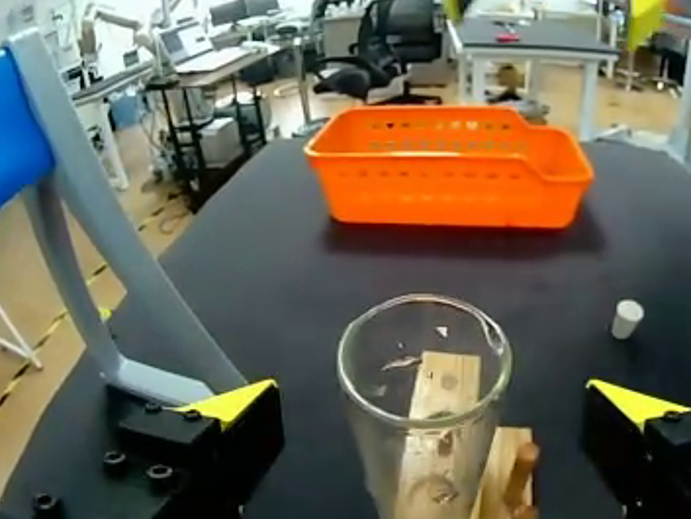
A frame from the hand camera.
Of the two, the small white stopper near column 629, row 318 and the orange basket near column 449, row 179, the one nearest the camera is the small white stopper.
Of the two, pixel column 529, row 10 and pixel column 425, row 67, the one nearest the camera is pixel column 529, row 10.
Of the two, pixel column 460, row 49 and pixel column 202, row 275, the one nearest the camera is pixel column 202, row 275.
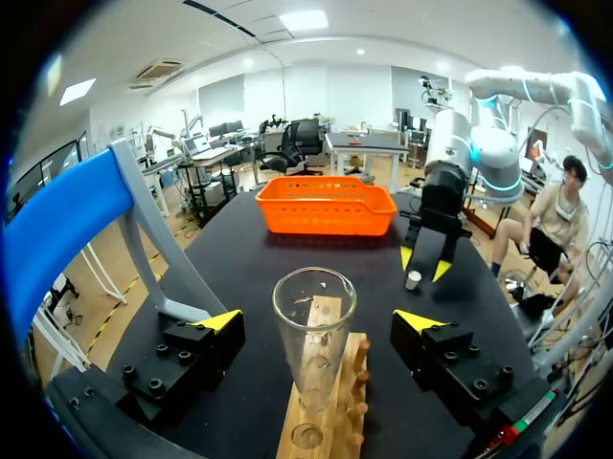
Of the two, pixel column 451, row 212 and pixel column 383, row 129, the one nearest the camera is pixel column 451, row 212.
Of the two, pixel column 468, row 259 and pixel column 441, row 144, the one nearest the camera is pixel column 441, row 144.
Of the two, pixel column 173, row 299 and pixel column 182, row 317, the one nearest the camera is pixel column 182, row 317.
